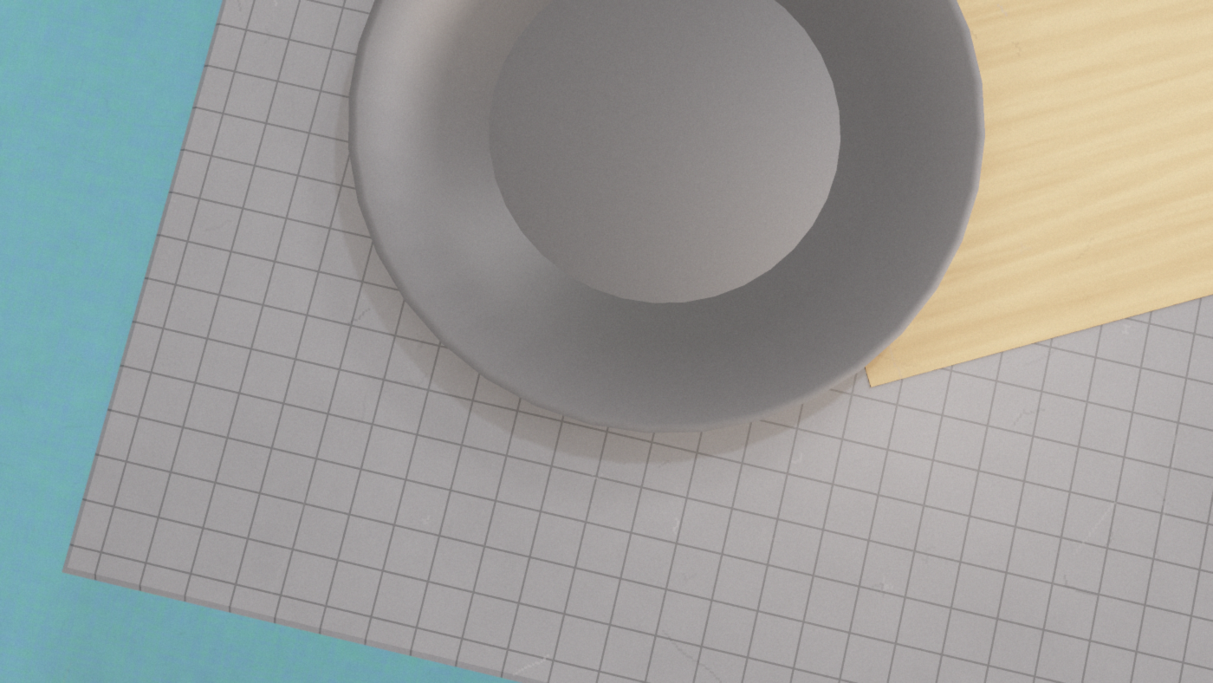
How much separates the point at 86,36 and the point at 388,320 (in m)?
0.979

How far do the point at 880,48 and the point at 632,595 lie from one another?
18.8 cm

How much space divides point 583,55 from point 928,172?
11.5 centimetres

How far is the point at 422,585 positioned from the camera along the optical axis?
49.0 centimetres

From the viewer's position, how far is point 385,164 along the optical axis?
1.611 ft

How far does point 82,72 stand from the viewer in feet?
4.472

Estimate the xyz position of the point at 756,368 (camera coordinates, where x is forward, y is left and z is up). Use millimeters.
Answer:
(483, -46, -8)

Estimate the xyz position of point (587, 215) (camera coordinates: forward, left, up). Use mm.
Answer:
(502, 6, 40)

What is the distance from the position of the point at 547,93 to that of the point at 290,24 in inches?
3.45

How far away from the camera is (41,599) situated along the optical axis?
1298 millimetres

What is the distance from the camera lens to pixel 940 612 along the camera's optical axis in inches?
19.21

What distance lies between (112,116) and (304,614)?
0.969m

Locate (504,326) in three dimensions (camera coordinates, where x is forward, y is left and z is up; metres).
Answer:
(0.486, 0.031, 0.005)

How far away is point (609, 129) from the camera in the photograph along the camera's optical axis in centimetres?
50.6

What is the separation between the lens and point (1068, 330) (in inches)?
19.65

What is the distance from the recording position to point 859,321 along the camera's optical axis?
1.586ft

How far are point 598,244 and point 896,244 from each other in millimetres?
92

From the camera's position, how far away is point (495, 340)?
48.3 cm
